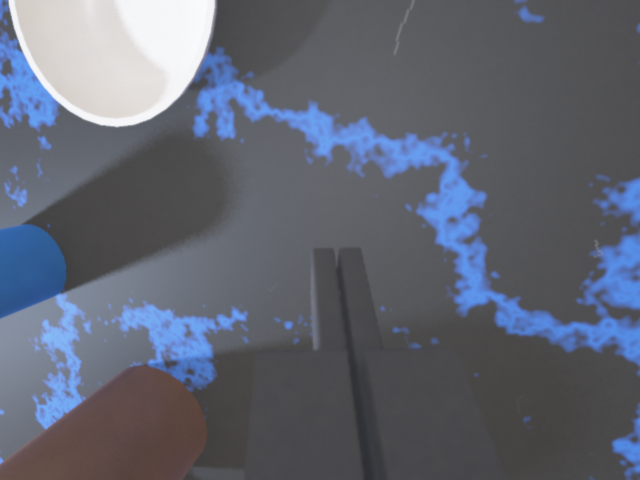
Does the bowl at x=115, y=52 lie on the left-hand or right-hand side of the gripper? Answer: left
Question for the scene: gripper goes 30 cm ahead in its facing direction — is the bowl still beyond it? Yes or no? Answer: no
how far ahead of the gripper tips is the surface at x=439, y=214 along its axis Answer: 5 cm
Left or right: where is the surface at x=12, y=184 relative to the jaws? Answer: left
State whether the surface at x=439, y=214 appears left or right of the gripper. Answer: right
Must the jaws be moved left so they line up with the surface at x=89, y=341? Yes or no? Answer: yes
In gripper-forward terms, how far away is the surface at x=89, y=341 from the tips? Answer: 7 cm
